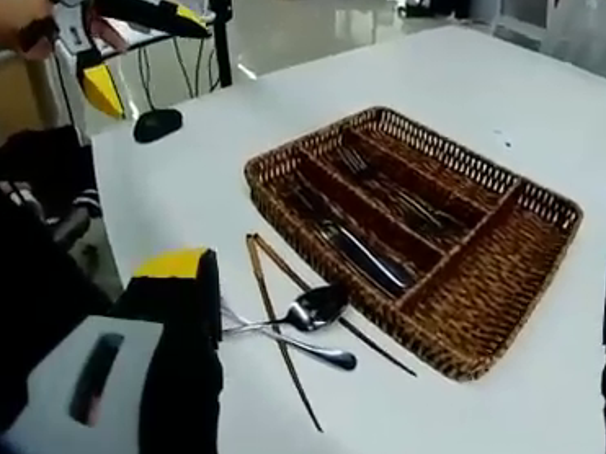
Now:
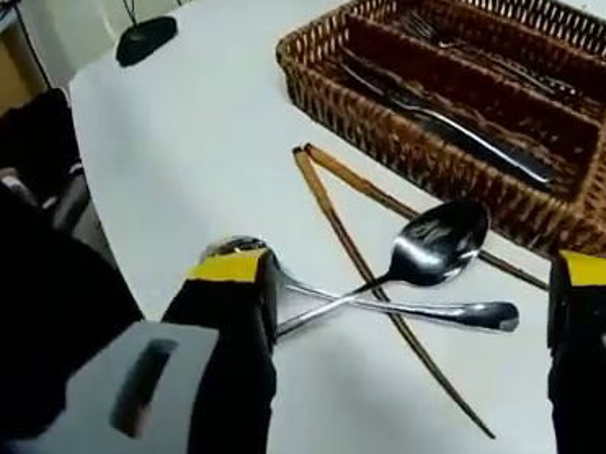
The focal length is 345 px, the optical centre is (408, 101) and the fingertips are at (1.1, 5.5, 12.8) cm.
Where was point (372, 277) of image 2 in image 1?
[275, 319]
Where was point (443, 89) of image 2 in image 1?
[352, 212]
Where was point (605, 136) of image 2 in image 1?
[449, 261]
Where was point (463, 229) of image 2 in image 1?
[332, 303]
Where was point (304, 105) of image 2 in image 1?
[259, 207]
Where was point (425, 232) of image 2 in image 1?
[311, 300]
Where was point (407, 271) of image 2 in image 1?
[296, 320]
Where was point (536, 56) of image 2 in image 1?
[432, 193]
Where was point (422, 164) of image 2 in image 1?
[318, 261]
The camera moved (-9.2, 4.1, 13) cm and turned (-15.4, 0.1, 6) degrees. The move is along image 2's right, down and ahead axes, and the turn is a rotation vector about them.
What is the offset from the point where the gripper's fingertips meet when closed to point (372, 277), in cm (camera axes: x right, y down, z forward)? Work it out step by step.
Same point in image 1: (275, 319)
Lens distortion: too large to triangulate
Depth ≈ 19.4 cm
Right of the camera ≈ -2.2 cm
Down from the camera ≈ 11.0 cm
From the fingertips = (right, down, depth) - fingertips = (-2.2, 11.0, 19.4) - (1.1, 5.5, 12.8) = (-3.3, 5.5, 6.6) cm
Between the fingers? no
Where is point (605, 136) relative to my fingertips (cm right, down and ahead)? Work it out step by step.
Same point in image 1: (449, 261)
Lens distortion: too large to triangulate
Depth ≈ 22.1 cm
Right of the camera ≈ 14.3 cm
Down from the camera ≈ 2.5 cm
From the fingertips = (right, down, depth) - fingertips = (14.3, 2.5, 22.1) - (1.1, 5.5, 12.8) = (13.2, -3.0, 9.3) cm
Between the fingers? no
